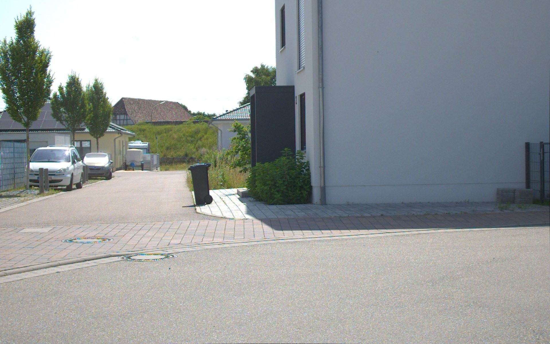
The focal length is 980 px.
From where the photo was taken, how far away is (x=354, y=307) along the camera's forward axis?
9453 mm

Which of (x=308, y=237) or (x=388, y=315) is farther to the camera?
(x=308, y=237)

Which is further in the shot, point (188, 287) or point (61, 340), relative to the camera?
point (188, 287)

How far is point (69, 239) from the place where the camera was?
50.3ft

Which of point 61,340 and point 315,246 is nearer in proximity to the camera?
point 61,340

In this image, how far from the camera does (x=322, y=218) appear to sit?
1843 cm

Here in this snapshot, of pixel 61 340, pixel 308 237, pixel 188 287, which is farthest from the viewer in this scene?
pixel 308 237

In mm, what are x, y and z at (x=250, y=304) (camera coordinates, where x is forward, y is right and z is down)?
(9651, -221, 1321)

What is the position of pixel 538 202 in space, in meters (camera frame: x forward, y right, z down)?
(21.09, 5.70, 0.72)

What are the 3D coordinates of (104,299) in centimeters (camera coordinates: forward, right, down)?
(984, -169, 130)

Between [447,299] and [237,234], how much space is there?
6.36 meters

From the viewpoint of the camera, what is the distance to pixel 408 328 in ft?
27.5

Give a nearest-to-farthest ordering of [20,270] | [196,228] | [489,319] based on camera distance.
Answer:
[489,319] → [20,270] → [196,228]

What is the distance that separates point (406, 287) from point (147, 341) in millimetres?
3745

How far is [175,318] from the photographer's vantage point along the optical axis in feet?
28.6

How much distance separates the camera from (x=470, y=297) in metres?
10.0

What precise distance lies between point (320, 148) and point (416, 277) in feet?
34.3

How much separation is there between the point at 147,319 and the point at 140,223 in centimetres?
960

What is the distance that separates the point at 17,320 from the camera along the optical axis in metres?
8.60

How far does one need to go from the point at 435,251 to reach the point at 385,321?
515cm

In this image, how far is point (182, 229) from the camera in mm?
16824

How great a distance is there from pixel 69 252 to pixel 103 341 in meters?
6.11

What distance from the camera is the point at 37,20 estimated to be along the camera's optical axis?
35116mm
